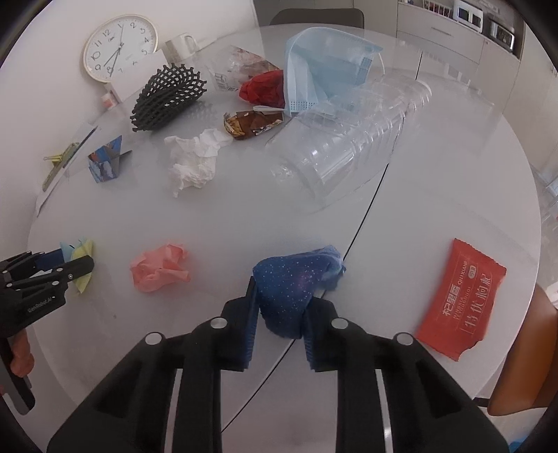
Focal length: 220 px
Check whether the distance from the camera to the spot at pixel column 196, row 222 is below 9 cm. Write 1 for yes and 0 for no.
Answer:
0
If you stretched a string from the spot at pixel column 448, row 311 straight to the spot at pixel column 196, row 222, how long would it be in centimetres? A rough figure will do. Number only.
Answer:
20
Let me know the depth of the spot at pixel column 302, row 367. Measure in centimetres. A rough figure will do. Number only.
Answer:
11
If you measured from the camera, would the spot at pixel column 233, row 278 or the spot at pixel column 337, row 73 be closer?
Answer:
spot at pixel column 233, row 278
